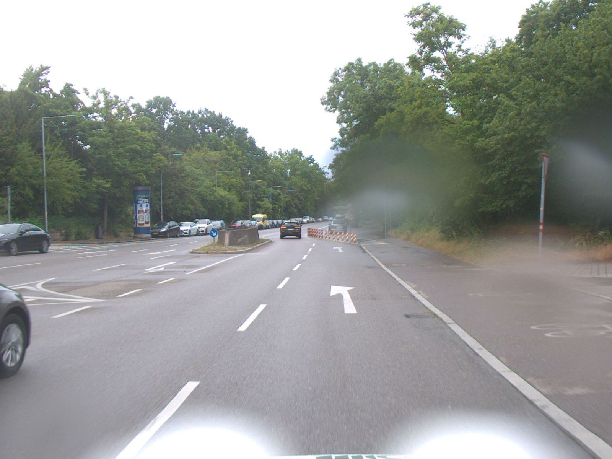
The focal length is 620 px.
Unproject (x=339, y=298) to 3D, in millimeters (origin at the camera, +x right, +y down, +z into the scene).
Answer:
(727, 1405, 13163)

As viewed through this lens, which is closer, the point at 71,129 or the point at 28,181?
the point at 28,181

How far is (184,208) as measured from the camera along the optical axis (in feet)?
247

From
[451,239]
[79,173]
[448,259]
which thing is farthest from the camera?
[79,173]

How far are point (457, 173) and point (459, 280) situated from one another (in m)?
13.7

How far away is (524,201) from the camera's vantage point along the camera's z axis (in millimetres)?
23765

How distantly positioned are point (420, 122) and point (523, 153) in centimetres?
582

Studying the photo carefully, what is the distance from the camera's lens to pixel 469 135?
24.0 meters

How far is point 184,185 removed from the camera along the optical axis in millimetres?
74220

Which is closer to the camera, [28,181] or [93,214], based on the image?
[28,181]

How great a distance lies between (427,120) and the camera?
26069mm

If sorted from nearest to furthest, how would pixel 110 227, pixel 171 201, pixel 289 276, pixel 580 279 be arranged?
pixel 580 279 < pixel 289 276 < pixel 110 227 < pixel 171 201

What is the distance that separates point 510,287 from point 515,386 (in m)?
8.31

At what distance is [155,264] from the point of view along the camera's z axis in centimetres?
2332

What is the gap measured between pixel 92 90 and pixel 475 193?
38889 millimetres

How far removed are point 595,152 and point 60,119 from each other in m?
35.0

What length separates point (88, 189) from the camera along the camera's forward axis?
50634mm

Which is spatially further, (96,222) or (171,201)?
(171,201)

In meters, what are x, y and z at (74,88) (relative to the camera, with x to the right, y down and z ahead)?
(-18.81, -10.88, 51.01)

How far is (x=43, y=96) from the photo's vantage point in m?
51.5

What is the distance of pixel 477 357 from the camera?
23.5 feet

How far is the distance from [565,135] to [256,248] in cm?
1985

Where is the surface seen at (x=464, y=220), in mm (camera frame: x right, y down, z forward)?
(7915, -424, 30484)
